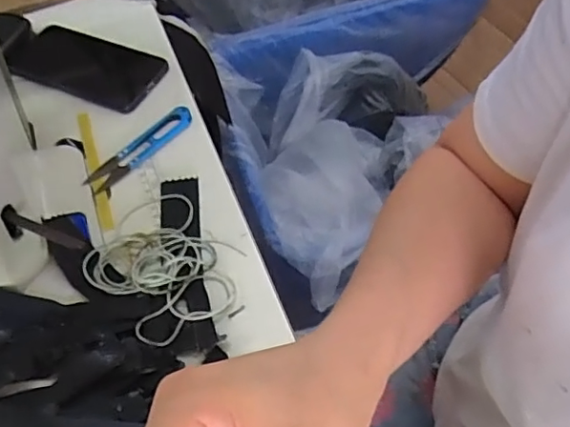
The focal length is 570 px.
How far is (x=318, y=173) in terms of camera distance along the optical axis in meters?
0.70

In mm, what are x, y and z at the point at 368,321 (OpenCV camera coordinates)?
(37, 48, 254)

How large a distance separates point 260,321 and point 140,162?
19.5 centimetres

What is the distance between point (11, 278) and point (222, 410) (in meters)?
0.28

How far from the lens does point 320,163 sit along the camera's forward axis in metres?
0.71

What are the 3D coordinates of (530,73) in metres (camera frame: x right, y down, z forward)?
(0.134, -0.076, 0.314)

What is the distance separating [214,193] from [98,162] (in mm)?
118

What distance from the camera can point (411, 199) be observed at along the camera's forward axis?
0.37 meters

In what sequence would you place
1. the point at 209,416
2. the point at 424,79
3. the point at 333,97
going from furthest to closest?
1. the point at 424,79
2. the point at 333,97
3. the point at 209,416

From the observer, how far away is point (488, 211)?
1.179ft

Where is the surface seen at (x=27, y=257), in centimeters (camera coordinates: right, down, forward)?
(-19.1, 3.3, 41.6)

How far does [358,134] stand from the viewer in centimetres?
86.1

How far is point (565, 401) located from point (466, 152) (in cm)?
17.5

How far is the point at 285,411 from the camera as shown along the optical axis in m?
0.21

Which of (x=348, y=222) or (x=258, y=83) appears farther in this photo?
(x=258, y=83)

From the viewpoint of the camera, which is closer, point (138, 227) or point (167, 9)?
point (138, 227)

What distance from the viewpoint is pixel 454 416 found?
1.551 feet

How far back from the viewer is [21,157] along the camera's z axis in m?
0.51

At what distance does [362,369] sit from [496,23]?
92.0 centimetres

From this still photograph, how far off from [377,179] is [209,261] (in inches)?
15.83

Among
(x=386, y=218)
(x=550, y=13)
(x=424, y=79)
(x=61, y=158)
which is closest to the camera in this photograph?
(x=550, y=13)

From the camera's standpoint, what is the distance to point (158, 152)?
51.8 cm

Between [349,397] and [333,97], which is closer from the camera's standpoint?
[349,397]
